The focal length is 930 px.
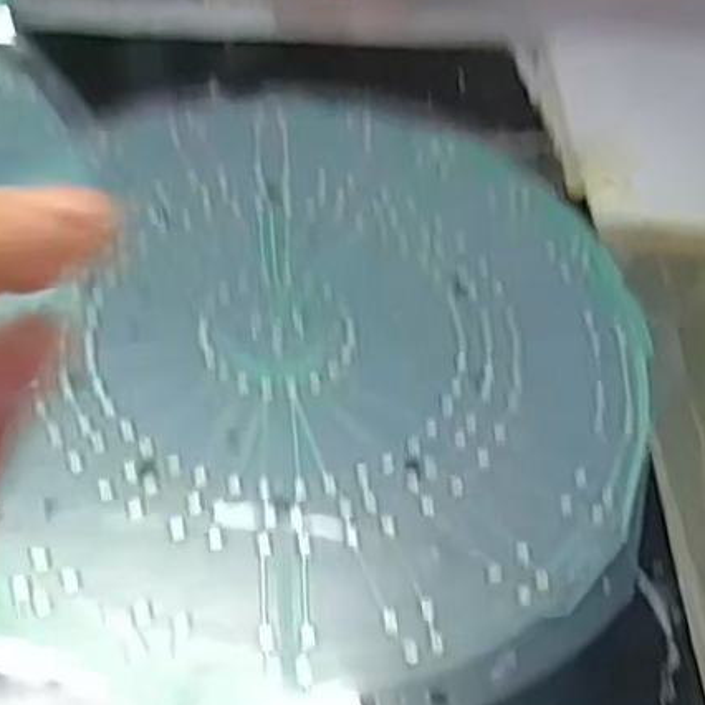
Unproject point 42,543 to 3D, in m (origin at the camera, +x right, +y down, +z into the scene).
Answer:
(-0.121, 0.075, 0.354)

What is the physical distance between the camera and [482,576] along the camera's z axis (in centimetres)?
36.4

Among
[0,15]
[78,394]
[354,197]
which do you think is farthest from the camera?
[0,15]

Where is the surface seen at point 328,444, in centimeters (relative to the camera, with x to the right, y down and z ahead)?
(-1.0, 3.9, 39.6)

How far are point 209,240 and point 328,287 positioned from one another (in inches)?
2.63

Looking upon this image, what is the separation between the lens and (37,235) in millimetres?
137

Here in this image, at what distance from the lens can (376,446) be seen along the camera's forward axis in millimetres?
398

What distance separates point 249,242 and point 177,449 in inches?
5.08

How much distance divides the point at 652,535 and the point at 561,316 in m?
0.118

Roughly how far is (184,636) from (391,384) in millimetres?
146

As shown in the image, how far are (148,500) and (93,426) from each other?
0.045m

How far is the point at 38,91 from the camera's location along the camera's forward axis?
20.87 inches

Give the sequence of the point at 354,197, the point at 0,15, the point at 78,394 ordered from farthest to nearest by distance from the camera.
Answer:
the point at 0,15, the point at 354,197, the point at 78,394

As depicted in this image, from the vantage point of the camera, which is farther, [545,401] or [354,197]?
[354,197]

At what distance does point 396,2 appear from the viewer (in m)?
0.611

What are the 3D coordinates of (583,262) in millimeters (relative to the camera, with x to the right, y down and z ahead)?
(116, -45, 481)

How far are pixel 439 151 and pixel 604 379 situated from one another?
16.9 cm

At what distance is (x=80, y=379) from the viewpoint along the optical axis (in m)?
0.407

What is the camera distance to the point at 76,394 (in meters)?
0.402

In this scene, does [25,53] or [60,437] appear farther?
[25,53]

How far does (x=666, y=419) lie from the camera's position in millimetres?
426

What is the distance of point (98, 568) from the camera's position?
35.1 cm

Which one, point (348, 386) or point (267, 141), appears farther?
point (267, 141)
